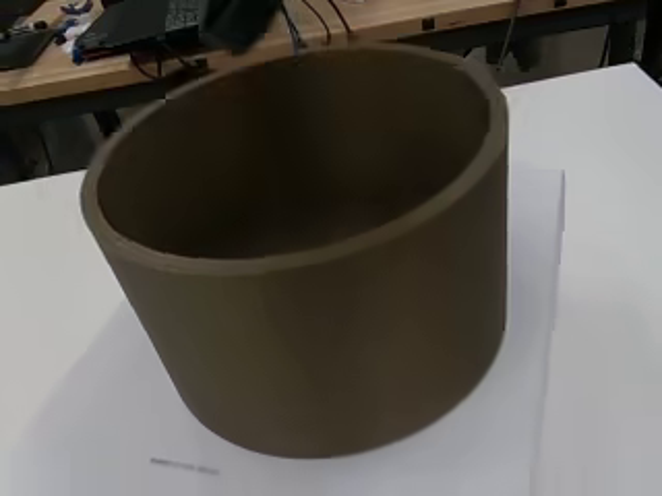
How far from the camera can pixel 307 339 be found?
0.203 m

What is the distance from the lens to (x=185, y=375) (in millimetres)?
236

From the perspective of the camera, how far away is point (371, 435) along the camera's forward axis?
238 mm

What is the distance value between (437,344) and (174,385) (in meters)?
0.112

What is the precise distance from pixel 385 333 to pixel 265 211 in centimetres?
14.4

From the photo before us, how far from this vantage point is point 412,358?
0.728 feet

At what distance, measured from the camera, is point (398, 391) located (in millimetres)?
229

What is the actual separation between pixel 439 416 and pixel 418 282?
74mm

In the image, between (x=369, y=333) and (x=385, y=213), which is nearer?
(x=369, y=333)

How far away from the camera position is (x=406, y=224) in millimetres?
191

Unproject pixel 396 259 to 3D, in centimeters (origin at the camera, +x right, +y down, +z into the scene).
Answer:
(1.9, 0.3, 19.2)

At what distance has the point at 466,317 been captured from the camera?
0.229 meters

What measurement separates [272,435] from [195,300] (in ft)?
0.235

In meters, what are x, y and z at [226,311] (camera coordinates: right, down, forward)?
(-0.034, 0.020, 0.197)

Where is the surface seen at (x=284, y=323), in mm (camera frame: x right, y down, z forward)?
(-16, 24, 198)

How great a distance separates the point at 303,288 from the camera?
18.9cm

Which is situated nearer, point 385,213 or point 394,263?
point 394,263

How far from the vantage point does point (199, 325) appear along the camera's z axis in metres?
0.206

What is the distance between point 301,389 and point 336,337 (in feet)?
0.093

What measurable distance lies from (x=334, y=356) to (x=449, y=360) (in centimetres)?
5.0
